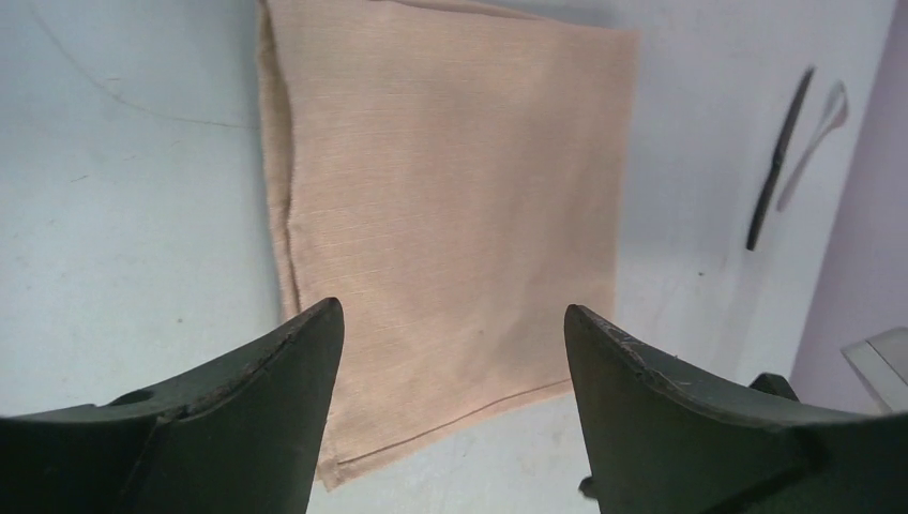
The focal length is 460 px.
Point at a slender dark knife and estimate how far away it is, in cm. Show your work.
Position in the image: (780, 150)
Edges: (748, 248), (808, 67)
Size in the image = √((808 - 748)² + (248 - 67)²) = 191 px
Actual size ≈ 21.5 cm
Distance = focal length × actual size / size in the image = 460 × 21.5 / 191 = 51.8 cm
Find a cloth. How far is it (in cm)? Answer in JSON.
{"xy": [445, 104], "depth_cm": 25.2}
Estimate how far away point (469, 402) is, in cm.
31.3
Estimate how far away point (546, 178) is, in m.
0.309
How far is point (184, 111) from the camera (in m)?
0.185
